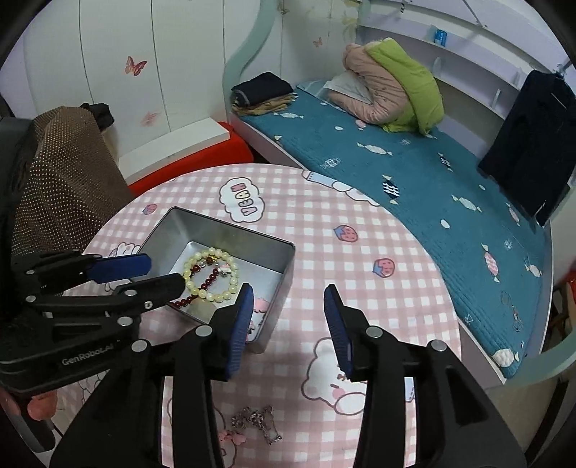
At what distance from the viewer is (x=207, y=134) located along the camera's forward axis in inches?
41.04

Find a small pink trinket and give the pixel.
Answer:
(232, 439)

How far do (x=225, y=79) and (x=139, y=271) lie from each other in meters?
1.345

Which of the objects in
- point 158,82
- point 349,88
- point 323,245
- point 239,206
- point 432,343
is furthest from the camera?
point 349,88

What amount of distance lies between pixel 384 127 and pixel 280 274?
3.902ft

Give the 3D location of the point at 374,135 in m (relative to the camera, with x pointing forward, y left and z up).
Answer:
(1.018, -0.452, 0.512)

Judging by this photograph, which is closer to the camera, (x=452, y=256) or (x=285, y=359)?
(x=285, y=359)

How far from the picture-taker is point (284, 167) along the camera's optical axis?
363mm

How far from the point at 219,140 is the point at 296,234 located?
3.224ft

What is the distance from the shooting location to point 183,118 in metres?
1.108

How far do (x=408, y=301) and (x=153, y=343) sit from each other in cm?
29.4

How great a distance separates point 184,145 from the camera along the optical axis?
98.8 cm

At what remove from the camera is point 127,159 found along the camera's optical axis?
96.0 centimetres

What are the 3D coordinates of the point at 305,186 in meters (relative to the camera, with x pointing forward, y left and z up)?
(0.337, -0.028, 0.073)

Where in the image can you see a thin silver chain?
[257,422]

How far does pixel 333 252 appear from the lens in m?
0.267

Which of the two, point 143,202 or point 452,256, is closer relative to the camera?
point 143,202

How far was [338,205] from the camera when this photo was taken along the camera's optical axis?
31.5cm

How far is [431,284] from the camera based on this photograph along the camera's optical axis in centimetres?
23.7
